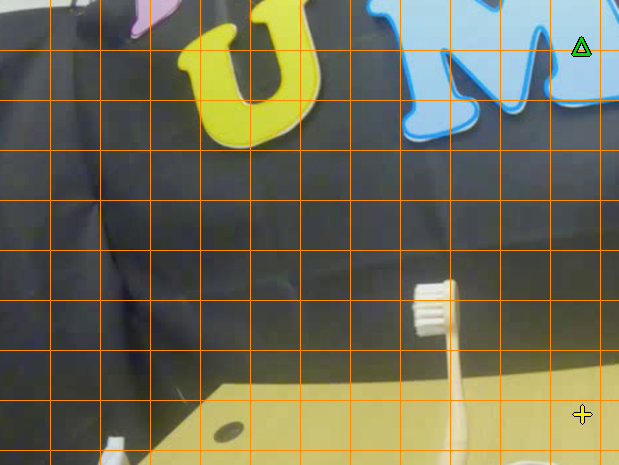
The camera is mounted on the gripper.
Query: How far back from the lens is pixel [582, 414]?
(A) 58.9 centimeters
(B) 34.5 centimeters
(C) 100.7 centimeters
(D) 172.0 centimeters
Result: (B) 34.5 centimeters
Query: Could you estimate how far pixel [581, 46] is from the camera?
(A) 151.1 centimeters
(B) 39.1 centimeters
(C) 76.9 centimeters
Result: (B) 39.1 centimeters
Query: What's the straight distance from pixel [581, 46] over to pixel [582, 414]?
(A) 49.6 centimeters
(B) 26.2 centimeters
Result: (A) 49.6 centimeters
